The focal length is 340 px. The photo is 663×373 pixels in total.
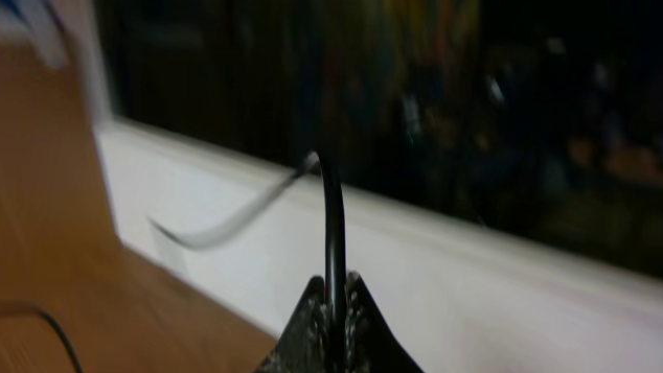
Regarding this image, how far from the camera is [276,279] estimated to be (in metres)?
0.702

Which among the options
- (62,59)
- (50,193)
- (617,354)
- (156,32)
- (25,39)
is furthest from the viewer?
(156,32)

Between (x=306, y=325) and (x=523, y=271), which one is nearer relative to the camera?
(x=306, y=325)

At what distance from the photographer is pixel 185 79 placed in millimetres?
1031

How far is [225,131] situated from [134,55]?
1.042ft

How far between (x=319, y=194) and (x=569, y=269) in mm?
360

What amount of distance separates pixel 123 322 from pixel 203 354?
209 millimetres

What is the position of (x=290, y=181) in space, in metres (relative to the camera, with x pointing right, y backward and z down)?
(-0.072, -0.594, -0.009)

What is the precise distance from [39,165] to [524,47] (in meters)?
1.317

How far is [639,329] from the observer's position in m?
0.406

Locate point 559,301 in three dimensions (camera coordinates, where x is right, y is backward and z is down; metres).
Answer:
(0.296, -0.439, 0.149)

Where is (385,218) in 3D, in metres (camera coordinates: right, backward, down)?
(0.083, -0.526, 0.050)

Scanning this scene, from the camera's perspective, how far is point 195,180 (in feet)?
2.378

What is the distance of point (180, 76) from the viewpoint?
1038mm

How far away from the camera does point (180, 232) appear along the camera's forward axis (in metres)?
0.824

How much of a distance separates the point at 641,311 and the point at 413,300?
278 mm

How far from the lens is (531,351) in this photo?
18.95 inches

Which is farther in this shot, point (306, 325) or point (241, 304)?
point (241, 304)

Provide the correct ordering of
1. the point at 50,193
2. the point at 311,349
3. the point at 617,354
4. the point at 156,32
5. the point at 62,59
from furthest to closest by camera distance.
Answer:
1. the point at 156,32
2. the point at 50,193
3. the point at 62,59
4. the point at 617,354
5. the point at 311,349

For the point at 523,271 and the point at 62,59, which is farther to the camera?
the point at 62,59

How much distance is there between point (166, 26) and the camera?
966 millimetres

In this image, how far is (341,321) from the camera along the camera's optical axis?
0.225 feet

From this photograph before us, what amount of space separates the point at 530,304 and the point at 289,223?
0.398m
